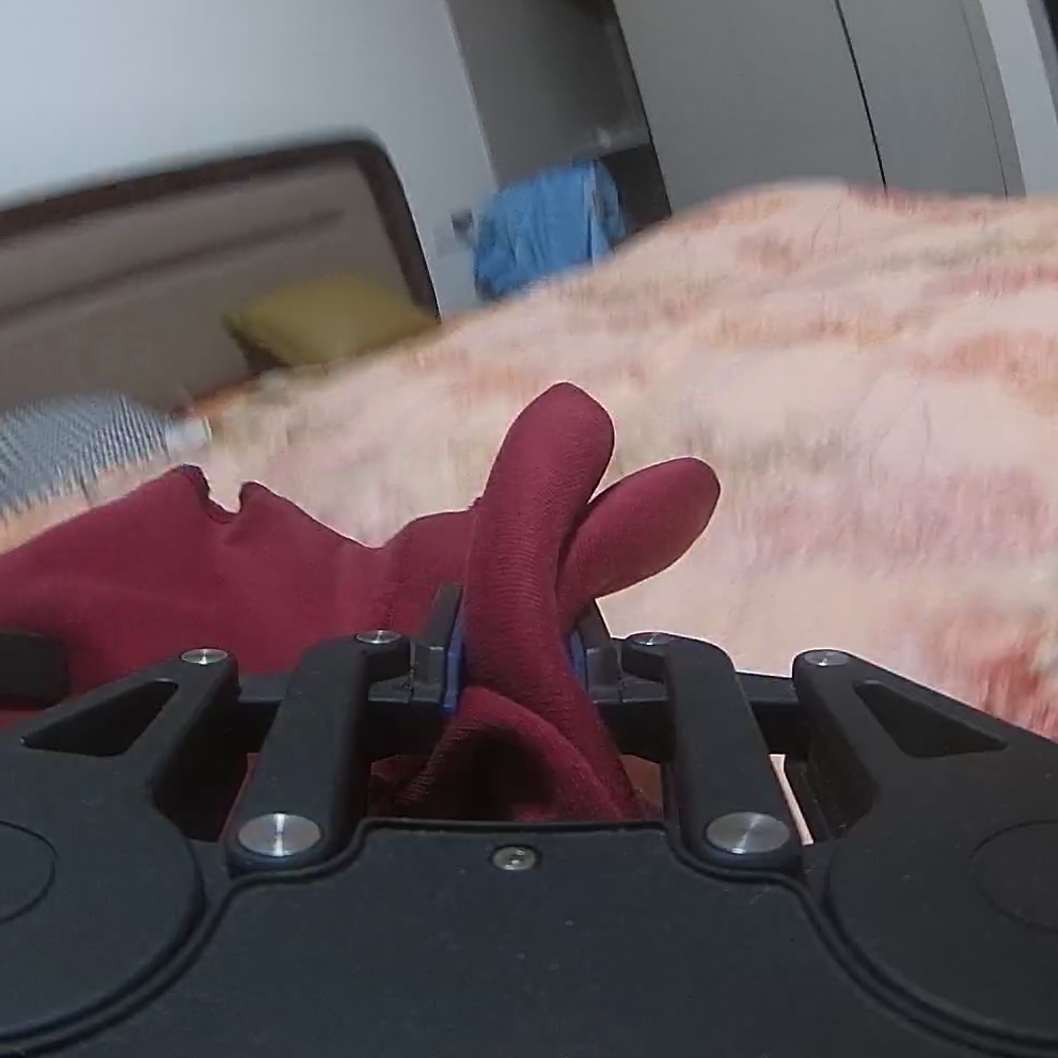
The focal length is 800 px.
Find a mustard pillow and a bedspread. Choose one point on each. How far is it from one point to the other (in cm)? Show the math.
Mustard pillow: pixel (343, 315), depth ~ 171.2 cm
Bedspread: pixel (1042, 459), depth ~ 35.3 cm
Offset across the image ~ 69.3 cm
Depth offset = 171.2 - 35.3 = 135.9 cm
Total distance = sqrt(offset across the image**2 + depth offset**2) = sqrt(69.3**2 + 135.9**2) = 152.5 cm
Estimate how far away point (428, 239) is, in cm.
256.7
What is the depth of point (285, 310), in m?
1.691
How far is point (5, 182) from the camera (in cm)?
151.7
